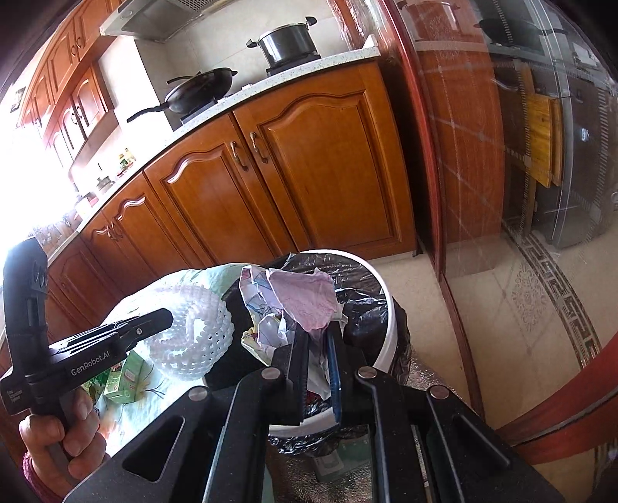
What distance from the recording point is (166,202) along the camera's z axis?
0.806 meters

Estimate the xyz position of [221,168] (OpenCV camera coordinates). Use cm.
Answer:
(-31.1, -32.8, 71.0)

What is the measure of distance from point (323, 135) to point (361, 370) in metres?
0.692

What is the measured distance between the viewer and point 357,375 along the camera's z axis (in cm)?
7.6

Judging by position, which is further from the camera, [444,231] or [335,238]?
[335,238]

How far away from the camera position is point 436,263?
76.8 centimetres

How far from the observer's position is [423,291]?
78.6 cm

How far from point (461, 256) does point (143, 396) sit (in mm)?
695

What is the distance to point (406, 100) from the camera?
21.69 inches

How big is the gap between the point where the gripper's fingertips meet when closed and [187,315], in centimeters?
11.8

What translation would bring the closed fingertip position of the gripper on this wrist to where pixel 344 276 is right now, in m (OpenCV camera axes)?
(0.030, -0.026, 0.115)

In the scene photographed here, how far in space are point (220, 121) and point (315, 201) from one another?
41.8cm

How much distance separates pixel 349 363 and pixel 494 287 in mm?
403

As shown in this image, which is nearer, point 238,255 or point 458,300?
point 458,300

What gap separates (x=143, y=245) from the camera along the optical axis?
974 mm

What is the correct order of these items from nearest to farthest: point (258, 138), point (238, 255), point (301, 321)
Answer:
point (301, 321), point (258, 138), point (238, 255)

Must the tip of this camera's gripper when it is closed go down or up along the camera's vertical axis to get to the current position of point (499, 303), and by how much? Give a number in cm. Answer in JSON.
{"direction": "down", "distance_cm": 3.0}

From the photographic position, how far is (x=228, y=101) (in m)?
0.538

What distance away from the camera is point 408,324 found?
715 mm

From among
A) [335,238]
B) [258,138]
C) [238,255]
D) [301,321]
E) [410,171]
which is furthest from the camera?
[238,255]

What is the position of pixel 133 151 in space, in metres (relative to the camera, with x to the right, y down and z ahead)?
(-1.012, -0.638, 0.923)

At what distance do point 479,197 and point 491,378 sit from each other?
1.210ft

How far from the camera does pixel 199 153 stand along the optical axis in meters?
0.670

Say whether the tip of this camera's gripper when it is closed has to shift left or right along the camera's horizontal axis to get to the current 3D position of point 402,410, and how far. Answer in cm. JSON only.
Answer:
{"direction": "right", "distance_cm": 2.4}

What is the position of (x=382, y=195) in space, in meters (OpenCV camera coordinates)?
(0.226, -0.231, 0.742)

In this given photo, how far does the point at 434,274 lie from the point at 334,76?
75.5cm
